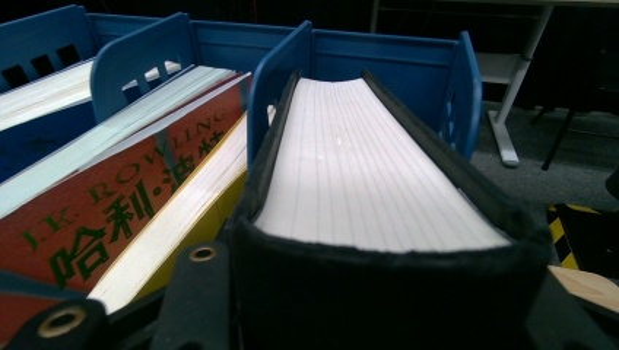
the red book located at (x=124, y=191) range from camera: 5.8 inches
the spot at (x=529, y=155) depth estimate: 62.7 inches
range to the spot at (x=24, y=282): 4.6 inches
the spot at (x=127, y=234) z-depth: 6.1 inches
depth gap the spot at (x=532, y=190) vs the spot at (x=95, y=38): 46.3 inches
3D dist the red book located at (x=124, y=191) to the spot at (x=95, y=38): 6.0 inches
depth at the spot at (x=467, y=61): 5.2 inches
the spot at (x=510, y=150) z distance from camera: 61.8 inches
